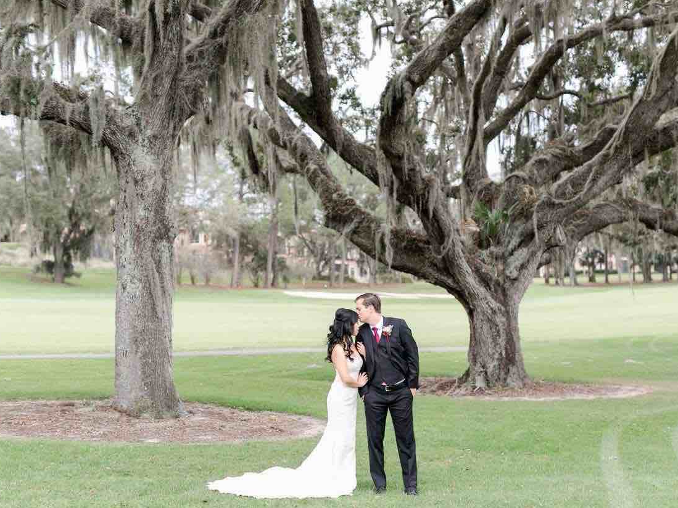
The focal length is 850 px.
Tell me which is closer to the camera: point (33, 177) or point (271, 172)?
point (271, 172)

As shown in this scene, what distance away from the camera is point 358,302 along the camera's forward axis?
6.96 metres

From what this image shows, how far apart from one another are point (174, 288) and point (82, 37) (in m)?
3.42

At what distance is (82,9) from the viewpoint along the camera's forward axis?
1013 centimetres

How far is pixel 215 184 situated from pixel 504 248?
156 feet

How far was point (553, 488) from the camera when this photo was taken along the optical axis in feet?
23.6

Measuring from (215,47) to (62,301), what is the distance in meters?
38.3

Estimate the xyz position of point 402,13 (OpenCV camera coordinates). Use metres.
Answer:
(1.23, -4.67, 16.34)

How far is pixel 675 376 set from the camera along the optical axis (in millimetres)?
18074

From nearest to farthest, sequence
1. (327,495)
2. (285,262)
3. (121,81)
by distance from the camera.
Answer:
(327,495)
(121,81)
(285,262)

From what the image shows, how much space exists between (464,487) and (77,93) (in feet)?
23.3

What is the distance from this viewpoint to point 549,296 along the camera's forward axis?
208 ft

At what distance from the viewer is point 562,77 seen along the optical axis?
16.9m

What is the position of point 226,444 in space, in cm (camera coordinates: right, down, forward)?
(-122, 207, 924)

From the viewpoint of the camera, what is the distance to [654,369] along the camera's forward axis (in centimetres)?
1954

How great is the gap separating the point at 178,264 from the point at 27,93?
55498mm

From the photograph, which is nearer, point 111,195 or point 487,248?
point 487,248

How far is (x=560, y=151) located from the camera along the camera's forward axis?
16.1 meters

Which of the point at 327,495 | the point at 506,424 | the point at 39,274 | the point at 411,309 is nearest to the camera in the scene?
the point at 327,495

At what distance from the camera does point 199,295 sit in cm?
5833

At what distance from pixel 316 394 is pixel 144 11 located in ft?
22.2

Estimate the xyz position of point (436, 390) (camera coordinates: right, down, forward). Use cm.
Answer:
(179, 250, 1553)

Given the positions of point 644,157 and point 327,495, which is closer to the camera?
point 327,495
